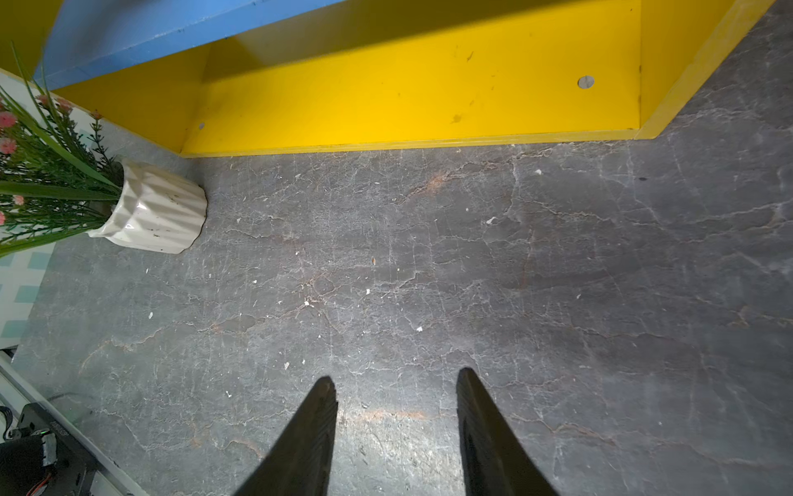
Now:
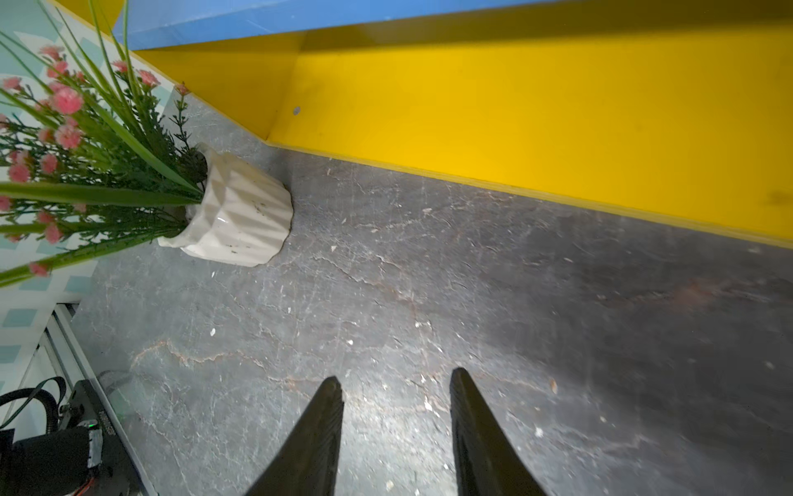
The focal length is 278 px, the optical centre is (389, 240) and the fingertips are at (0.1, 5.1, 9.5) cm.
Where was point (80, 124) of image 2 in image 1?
[15, 135]
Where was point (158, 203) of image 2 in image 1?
[84, 198]
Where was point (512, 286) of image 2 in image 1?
[349, 209]
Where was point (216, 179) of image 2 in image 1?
[131, 178]
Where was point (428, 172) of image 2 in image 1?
[294, 149]
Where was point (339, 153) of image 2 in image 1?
[236, 151]
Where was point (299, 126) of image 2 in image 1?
[204, 137]
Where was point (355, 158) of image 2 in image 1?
[248, 151]
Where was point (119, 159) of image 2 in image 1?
[47, 162]
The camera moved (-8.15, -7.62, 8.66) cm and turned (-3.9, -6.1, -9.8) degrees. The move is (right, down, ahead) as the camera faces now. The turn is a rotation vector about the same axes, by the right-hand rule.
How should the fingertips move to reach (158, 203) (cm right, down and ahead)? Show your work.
Match in image 1: (84, 198)
Lens distortion: small
With the camera's turn undone = (84, 198) rotated by (3.9, 6.1, 9.8) degrees = (150, 139)
Parallax in y = 139 - 203 = -64 px
Pixels from centre = 139 - 240 = -101 px
Depth = (focal length × move down - pixels from centre × move ahead) / parallax = (278 × (-7.62) - (-101) × 8.66) / (-64) = (-2118.36 - (-874.66)) / (-64) = -1243.7 / (-64) = 19.4 cm
Right of the camera ≈ -16.2 cm
Down from the camera ≈ -2.3 cm
Offset = (right, down, depth) - fingertips = (-16.2, -2.3, 19.4) - (0.1, 5.1, 9.5) = (-16.3, -7.4, 9.9) cm
Between the fingers? no
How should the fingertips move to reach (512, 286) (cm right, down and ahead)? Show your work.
Match in image 1: (349, 209)
Lens distortion: small
With the camera's turn undone = (349, 209) rotated by (3.9, 6.1, 9.8) degrees = (386, 186)
Parallax in x = 386 - 512 = -126 px
Pixels from centre = 386 - 389 = -3 px
Depth = (focal length × move right - pixels from centre × move ahead) / parallax = (278 × (-8.15) - (-3) × 8.66) / (-126) = (-2265.7 - (-25.98)) / (-126) = -2239.72 / (-126) = 17.8 cm
Right of the camera = (x - centre x) × depth / focal length = (512 - 389) × 17.8 / 278 = 7.9 cm
Down from the camera = (y - centre y) × depth / focal length = (286 - 240) × 17.8 / 278 = 2.9 cm
Offset = (right, down, depth) - fingertips = (7.9, 2.9, 17.8) - (0.1, 5.1, 9.5) = (7.8, -2.2, 8.3) cm
Between the fingers? no
